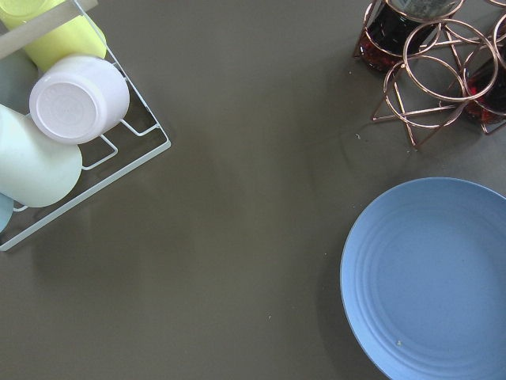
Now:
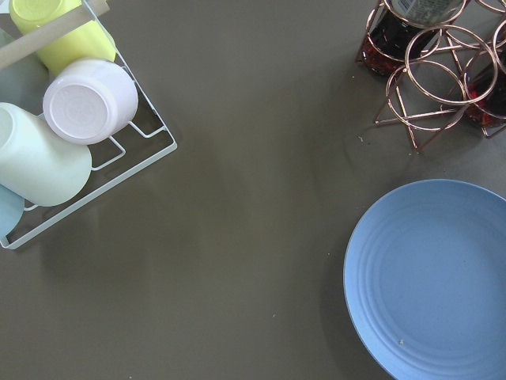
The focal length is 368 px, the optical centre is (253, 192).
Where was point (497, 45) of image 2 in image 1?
[498, 39]
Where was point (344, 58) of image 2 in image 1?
[341, 54]
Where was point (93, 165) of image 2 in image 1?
[84, 165]
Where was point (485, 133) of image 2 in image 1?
[485, 130]
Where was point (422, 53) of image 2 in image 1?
[421, 48]
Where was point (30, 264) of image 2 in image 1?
[21, 265]
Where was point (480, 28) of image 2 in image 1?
[480, 22]
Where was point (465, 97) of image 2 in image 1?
[464, 94]
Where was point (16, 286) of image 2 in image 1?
[7, 288]
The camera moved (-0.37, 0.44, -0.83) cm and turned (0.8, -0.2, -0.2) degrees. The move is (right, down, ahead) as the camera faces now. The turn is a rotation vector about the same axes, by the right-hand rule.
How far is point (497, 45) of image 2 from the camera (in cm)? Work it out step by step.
Same point in image 1: (498, 39)
Lens distortion: small
Without the rotation = (498, 39) rotated by (-0.8, 0.2, 0.2) degrees = (499, 45)
Disparity in x = 499 - 497 = 2 px, too small to triangulate
Depth by eye ≈ 41.4 cm
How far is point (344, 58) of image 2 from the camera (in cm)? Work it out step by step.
Same point in image 1: (341, 54)
Lens distortion: small
Without the rotation = (341, 54) rotated by (-0.8, 0.2, 0.2) degrees = (342, 60)
Disparity in x = 342 - 344 = -2 px, too small to triangulate
Depth by eye ≈ 48.2 cm
